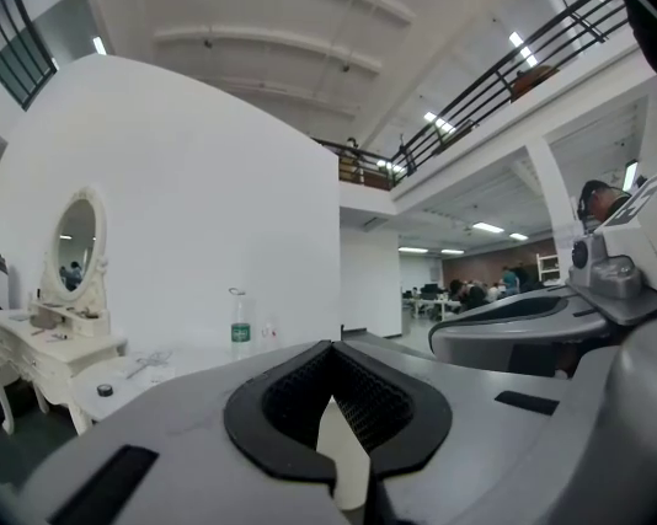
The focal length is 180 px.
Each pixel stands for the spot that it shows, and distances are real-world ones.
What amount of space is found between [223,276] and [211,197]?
42.6 cm

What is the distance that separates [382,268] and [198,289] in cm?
403.3

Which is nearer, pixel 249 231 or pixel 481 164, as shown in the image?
pixel 249 231

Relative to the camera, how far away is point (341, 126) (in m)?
4.747

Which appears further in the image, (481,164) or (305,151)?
(481,164)

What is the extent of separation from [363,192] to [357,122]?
10.831 feet

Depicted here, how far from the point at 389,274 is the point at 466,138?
3.281 m

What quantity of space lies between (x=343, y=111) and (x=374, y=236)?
3.614 metres

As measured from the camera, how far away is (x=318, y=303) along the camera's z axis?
41.67 inches

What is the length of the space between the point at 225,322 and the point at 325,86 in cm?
540.4

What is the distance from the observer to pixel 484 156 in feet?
5.055

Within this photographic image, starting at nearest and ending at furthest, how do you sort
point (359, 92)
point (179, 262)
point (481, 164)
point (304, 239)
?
point (179, 262) → point (304, 239) → point (481, 164) → point (359, 92)

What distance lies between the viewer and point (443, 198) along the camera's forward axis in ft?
8.171

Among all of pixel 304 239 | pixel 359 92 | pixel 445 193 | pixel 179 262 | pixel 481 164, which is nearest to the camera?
pixel 179 262

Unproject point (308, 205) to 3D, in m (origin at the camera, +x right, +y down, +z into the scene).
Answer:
(-0.125, -0.348, 1.109)

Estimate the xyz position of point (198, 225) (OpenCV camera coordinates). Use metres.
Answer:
(-0.656, -0.180, 0.819)

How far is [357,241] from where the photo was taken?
4.197 m

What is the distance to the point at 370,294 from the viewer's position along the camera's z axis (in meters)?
4.145

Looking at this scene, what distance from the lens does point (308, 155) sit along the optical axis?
116.4 centimetres

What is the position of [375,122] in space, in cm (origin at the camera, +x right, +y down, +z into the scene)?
(117.7, -344.3, 382.2)

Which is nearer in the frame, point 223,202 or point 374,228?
point 223,202

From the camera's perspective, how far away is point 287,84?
338.5 cm

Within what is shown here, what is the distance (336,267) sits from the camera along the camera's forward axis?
115.2 cm
